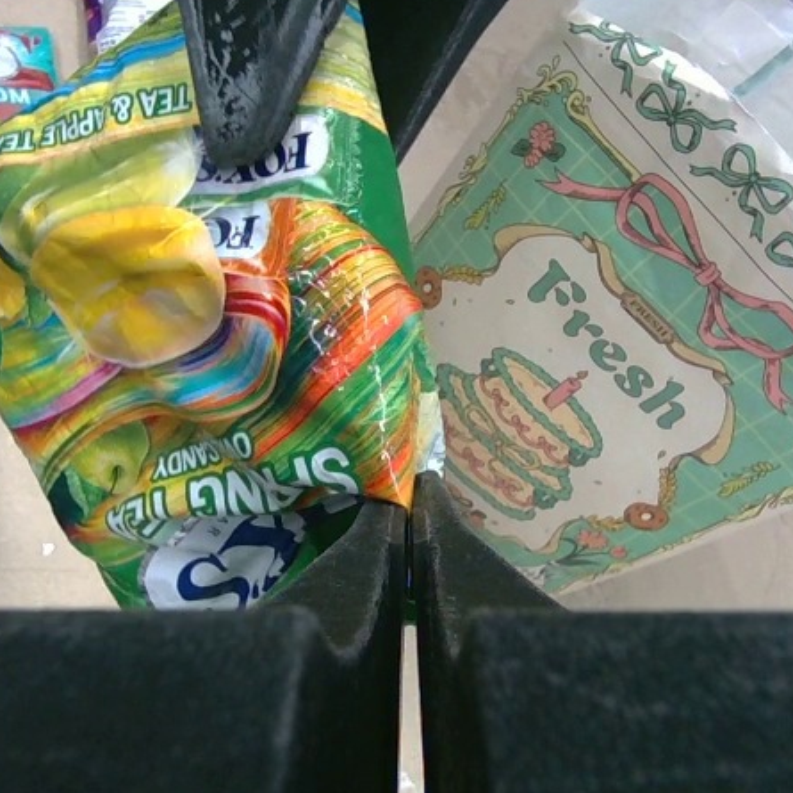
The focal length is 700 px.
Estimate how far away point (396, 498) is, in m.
0.123
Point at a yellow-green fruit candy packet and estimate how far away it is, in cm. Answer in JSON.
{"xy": [191, 337], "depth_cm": 12.8}
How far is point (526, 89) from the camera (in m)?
0.263
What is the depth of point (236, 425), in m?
0.131
